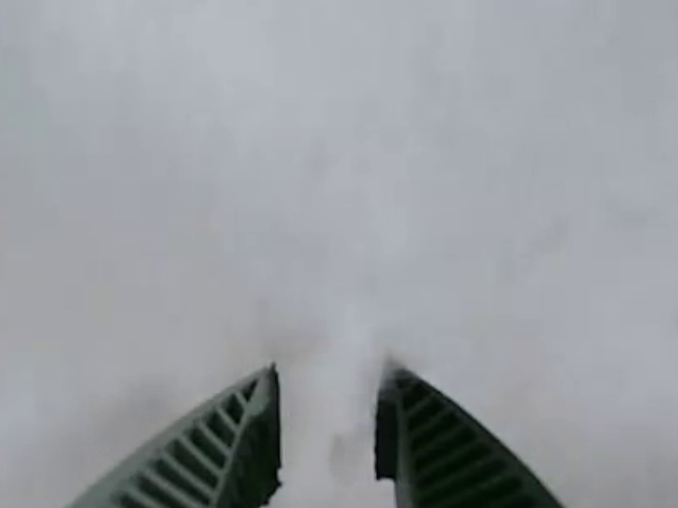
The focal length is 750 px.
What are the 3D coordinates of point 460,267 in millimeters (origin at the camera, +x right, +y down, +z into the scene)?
(23, 3, 145)

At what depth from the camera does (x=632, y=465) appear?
5.77 inches

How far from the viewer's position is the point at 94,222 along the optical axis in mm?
142

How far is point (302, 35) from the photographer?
0.469ft

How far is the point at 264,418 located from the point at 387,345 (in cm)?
3.6

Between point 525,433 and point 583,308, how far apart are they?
2.7 centimetres

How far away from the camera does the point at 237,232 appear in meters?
0.143

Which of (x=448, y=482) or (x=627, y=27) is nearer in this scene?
(x=448, y=482)

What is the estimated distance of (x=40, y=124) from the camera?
14.1cm

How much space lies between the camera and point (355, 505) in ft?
0.475

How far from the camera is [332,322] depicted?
0.473 ft

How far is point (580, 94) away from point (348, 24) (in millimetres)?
46

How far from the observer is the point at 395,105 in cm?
14.4

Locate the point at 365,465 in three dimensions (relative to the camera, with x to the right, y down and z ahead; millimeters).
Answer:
(5, 41, 145)

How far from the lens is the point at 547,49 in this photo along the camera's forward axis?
14.5cm

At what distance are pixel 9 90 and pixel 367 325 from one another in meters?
0.081

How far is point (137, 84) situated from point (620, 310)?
0.102 meters

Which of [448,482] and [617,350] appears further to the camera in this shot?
[617,350]

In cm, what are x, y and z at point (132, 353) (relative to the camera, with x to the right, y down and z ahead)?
(-3.9, 1.9, 14.3)
